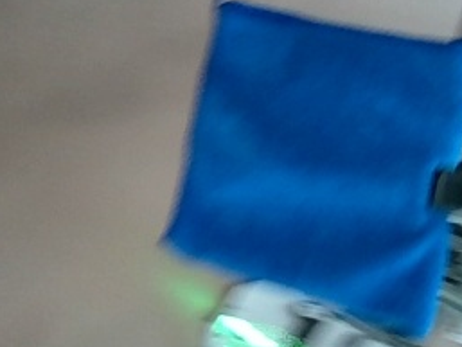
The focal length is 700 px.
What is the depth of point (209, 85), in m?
0.43
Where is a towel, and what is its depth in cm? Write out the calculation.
Pixel: (324, 164)
Edges: (296, 290), (352, 28)
Apparent span = √((352 - 296)² + (290 - 28)²) = 268 px
Actual span ≈ 15.8 cm
Depth = focal length × actual span / apparent span = 700 × 15.8 / 268 = 41.3 cm
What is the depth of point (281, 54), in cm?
41.9
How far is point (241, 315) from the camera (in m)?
1.09
